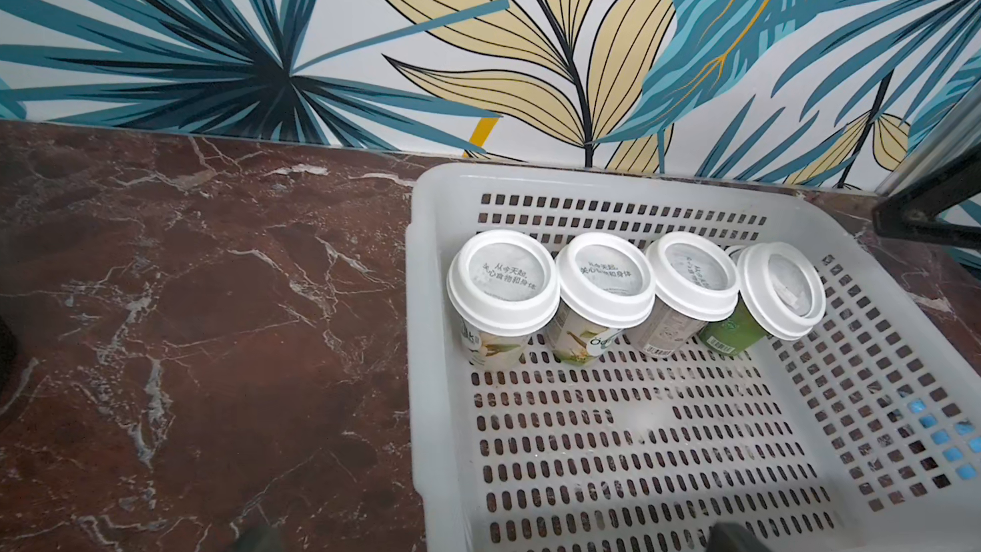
[request] Determine whether the white perforated plastic basket near [842, 438] is within 31 inches of the end-effector fingertips. Yes or no?
[reply] yes
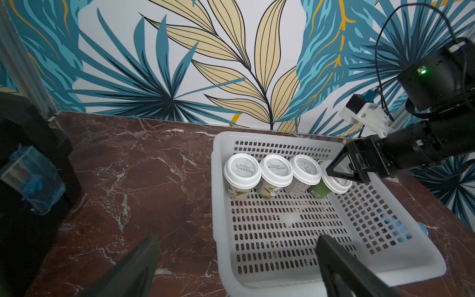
[request] Determine whether the white perforated basket near [266, 233] is within 20 inches of the end-effector fingertips. Yes or no?
[reply] yes
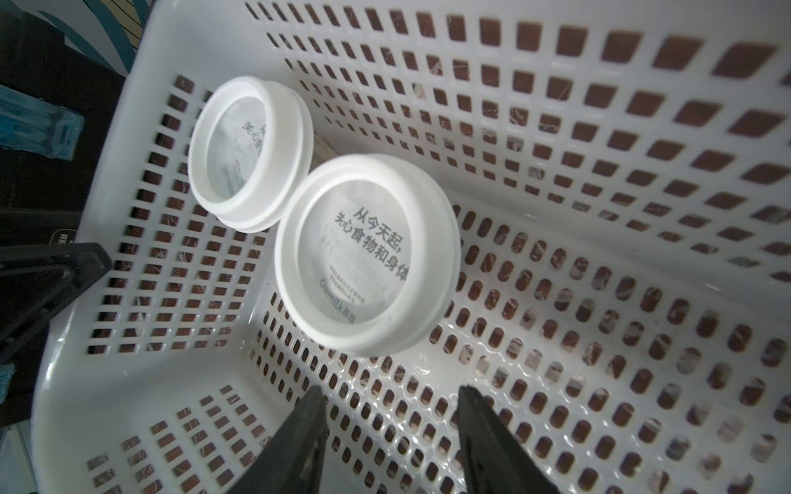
[request] Determine whether the basket near [594, 124] is within 6.9 inches of the end-effector fingertips. Yes or no?
[reply] yes
